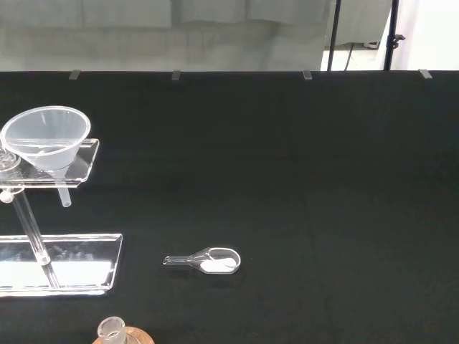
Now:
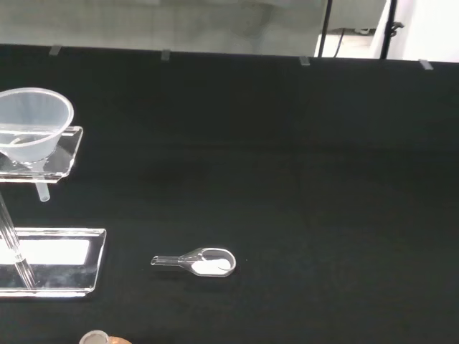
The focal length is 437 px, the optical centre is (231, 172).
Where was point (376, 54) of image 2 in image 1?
[380, 66]
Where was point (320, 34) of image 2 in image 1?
[326, 50]
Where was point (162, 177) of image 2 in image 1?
[173, 186]
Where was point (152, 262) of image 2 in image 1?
[164, 262]
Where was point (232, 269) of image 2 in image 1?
[238, 266]
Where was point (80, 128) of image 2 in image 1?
[97, 140]
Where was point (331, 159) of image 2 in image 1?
[332, 165]
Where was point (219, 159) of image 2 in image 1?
[226, 168]
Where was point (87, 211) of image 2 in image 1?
[105, 218]
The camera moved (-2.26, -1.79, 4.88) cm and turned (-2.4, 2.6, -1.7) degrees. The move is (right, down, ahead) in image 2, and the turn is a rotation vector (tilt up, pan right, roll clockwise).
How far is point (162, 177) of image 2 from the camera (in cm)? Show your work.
Match in image 1: (173, 186)
Lens distortion: small
With the camera's turn undone = (173, 186) rotated by (2.4, -2.6, 1.7) degrees = (153, 166)
Shift in y = 166 - 177 = -11 px
Pixels from centre = 166 - 172 = -6 px
Depth = (focal length · move down - pixels from centre · move ahead) / shift = (437 · (-1.79) - (-6) · 4.88) / (-11) = (-782.23 - (-29.28)) / (-11) = -752.95 / (-11) = 68.5 cm
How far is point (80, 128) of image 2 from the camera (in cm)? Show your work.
Match in image 1: (97, 140)
Lens distortion: small
With the camera's turn undone = (97, 140) rotated by (2.4, -2.6, 1.7) degrees = (76, 117)
Shift in y = 117 - 128 = -11 px
Pixels from centre = 117 - 172 = -55 px
Depth = (focal length · move down - pixels from centre · move ahead) / shift = (437 · (-1.79) - (-55) · 4.88) / (-11) = (-782.23 - (-268.4)) / (-11) = -513.83 / (-11) = 46.7 cm
